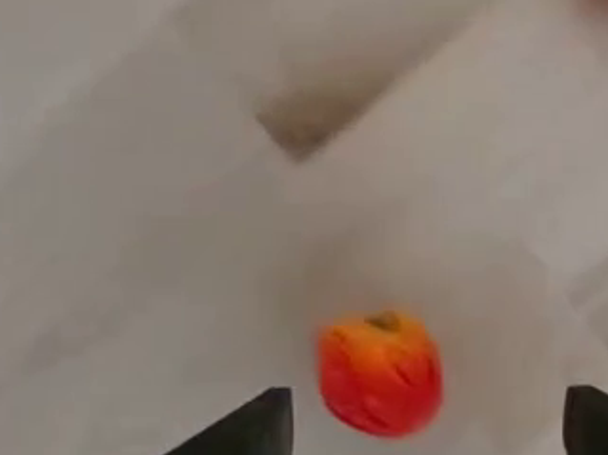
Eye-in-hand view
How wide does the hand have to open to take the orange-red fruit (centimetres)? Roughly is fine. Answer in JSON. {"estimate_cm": 3}
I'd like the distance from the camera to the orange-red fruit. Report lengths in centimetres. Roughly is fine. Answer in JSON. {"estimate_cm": 13}
